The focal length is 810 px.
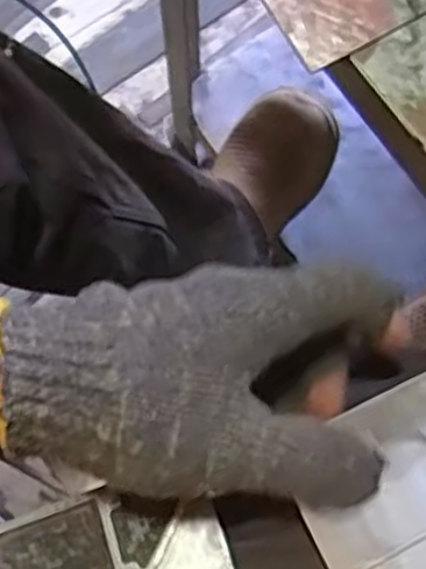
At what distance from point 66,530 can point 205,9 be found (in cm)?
83.6

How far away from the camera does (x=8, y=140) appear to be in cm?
46.3

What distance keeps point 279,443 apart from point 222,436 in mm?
21

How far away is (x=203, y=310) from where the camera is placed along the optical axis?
287 millimetres

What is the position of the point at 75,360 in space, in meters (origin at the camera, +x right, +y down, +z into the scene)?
(-0.046, 0.025, 0.274)

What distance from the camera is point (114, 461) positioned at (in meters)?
0.272

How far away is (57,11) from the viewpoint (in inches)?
41.66

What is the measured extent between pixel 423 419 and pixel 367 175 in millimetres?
560

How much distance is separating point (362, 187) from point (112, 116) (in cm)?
34.5

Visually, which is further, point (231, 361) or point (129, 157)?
point (129, 157)

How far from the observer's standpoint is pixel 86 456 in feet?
0.897

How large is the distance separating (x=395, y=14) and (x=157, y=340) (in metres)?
0.268

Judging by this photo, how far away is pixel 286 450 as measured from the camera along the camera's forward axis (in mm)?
279

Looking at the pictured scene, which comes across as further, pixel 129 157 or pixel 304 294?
pixel 129 157

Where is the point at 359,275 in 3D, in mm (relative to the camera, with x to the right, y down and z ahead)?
(56, -4, 309)

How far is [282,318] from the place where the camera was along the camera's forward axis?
296mm

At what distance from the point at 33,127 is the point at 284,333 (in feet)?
0.872

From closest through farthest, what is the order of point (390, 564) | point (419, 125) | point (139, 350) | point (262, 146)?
point (139, 350)
point (390, 564)
point (419, 125)
point (262, 146)

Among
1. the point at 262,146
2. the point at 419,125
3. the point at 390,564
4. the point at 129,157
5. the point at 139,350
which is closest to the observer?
the point at 139,350

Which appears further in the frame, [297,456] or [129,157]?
[129,157]

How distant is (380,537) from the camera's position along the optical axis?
1.035 ft

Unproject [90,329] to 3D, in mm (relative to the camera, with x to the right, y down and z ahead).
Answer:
(-42, 16, 283)

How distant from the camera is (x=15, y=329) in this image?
281mm
